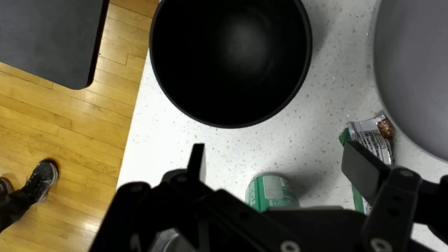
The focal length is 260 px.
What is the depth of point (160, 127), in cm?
28.2
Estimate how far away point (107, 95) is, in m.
1.216
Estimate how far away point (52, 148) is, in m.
1.333
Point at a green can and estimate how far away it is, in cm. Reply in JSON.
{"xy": [271, 192], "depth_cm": 24.5}
